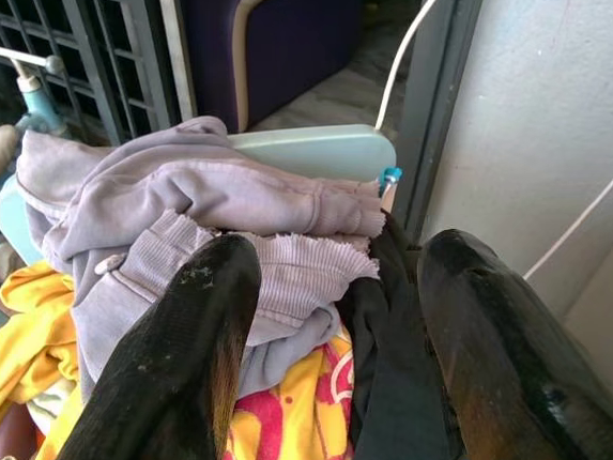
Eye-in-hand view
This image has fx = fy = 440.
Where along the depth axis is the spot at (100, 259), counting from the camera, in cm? approx. 23.2 centimeters
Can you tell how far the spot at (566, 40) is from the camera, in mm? approx. 597 millimeters
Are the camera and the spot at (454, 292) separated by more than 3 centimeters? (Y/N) Y
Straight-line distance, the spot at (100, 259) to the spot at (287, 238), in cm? approx. 10.1 centimeters
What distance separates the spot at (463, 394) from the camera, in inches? approx. 3.2 inches
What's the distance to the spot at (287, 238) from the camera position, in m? approx. 0.226 meters
